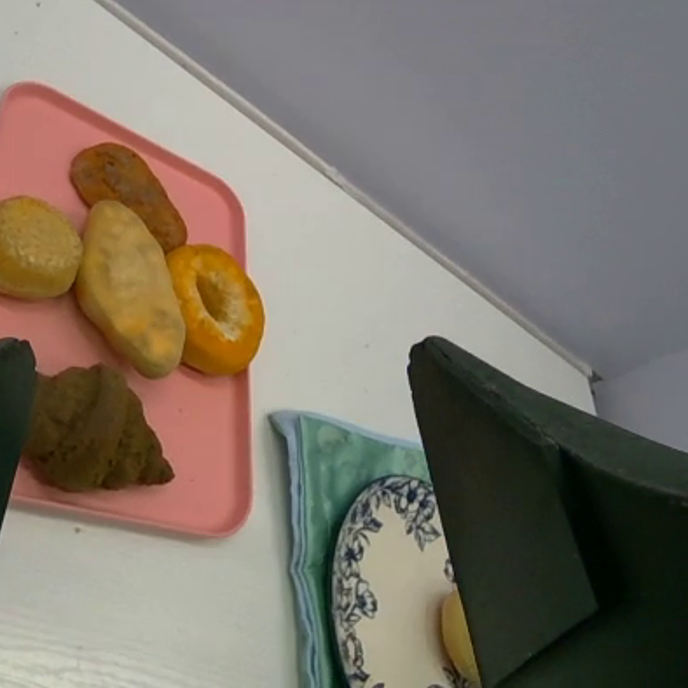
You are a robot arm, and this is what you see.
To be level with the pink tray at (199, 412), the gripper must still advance 5.6 in.
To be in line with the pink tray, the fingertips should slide 1.1 in left.
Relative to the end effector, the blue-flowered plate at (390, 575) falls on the right.
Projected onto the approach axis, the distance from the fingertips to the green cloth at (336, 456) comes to 5.4 in.
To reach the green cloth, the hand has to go right.
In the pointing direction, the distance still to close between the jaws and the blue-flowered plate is 2.5 in.
